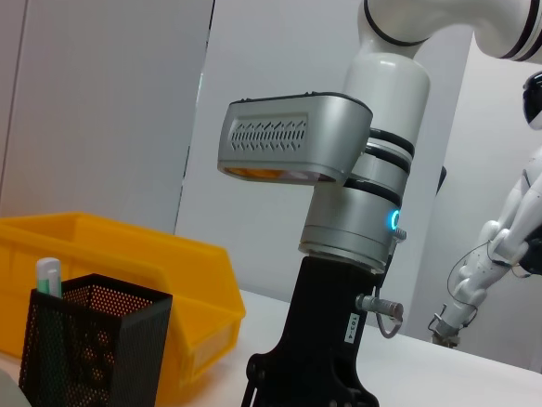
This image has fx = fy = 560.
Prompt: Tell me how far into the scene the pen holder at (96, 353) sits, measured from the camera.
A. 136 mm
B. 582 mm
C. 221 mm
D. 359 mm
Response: D

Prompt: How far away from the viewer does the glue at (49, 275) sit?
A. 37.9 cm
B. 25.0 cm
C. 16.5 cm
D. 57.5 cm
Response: A

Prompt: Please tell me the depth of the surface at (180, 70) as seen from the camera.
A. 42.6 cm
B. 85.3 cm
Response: B

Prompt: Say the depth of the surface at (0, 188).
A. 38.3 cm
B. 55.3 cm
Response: B

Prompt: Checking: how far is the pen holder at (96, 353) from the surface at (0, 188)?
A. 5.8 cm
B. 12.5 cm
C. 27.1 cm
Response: C

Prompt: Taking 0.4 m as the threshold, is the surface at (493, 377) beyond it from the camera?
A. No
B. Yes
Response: B

